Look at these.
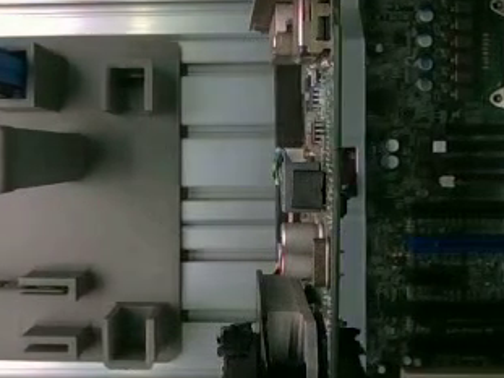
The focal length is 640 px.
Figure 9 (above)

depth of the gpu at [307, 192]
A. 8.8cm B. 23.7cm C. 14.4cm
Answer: C. 14.4cm
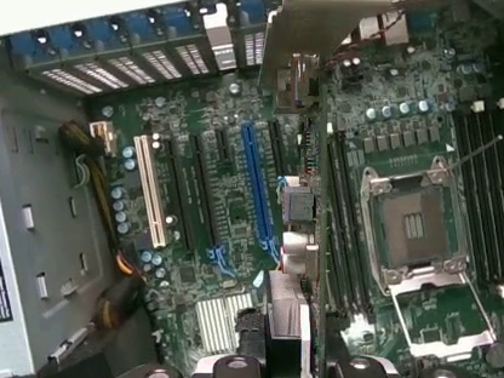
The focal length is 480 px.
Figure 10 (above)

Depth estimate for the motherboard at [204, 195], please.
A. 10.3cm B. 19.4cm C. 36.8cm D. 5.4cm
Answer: C. 36.8cm
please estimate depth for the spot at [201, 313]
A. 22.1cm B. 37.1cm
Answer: B. 37.1cm
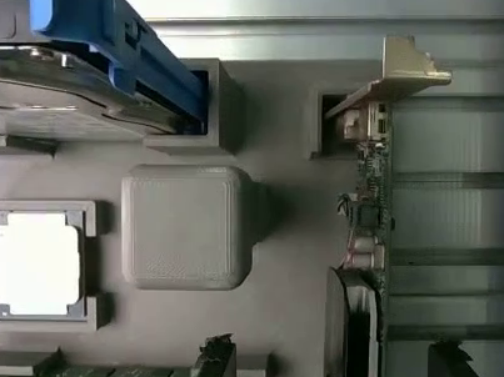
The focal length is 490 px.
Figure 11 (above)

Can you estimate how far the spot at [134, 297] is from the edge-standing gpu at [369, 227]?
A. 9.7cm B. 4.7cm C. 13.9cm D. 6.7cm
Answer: C. 13.9cm
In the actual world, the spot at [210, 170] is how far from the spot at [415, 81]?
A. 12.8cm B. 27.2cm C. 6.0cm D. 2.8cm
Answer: C. 6.0cm
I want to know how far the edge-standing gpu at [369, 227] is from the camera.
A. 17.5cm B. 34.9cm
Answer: A. 17.5cm
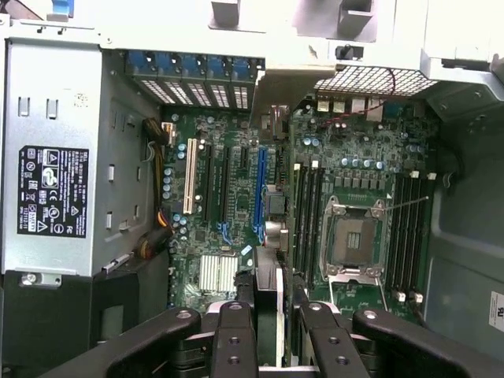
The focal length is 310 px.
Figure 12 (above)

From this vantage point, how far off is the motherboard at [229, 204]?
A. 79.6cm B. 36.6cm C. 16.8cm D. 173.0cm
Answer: B. 36.6cm
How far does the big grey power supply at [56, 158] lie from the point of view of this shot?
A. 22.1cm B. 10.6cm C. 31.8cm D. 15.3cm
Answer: A. 22.1cm
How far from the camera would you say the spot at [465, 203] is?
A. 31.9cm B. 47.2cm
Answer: A. 31.9cm
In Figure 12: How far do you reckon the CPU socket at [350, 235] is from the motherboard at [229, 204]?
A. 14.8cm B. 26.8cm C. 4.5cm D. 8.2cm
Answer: A. 14.8cm
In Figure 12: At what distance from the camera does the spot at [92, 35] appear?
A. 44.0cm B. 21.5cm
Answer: B. 21.5cm
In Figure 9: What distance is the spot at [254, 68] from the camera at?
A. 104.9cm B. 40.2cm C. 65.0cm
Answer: B. 40.2cm
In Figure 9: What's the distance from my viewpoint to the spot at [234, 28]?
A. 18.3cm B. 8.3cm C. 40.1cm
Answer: C. 40.1cm
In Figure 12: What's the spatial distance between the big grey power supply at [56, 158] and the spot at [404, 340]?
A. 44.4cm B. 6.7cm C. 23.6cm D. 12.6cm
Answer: C. 23.6cm
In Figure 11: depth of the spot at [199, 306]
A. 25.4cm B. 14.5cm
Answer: A. 25.4cm
